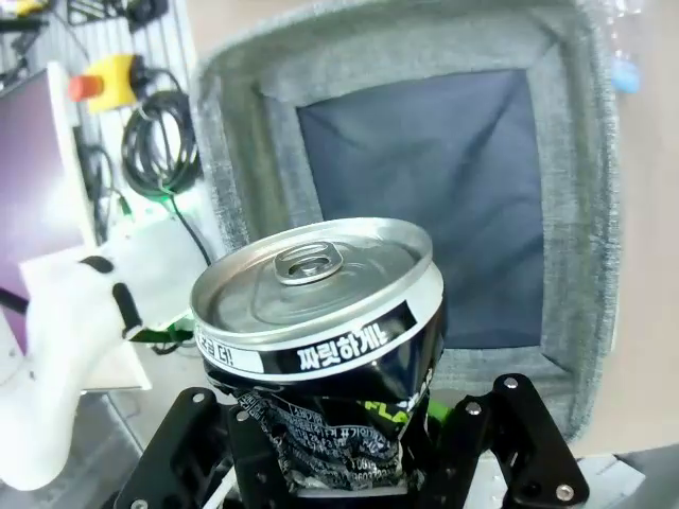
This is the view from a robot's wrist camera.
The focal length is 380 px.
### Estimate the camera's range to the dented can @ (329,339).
roughly 8.1cm

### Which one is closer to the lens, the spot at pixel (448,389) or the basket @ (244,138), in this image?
the basket @ (244,138)

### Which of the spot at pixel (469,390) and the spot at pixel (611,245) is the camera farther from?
the spot at pixel (469,390)

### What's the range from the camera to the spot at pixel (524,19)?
roughly 17.7cm

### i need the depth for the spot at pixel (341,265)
roughly 10.4cm

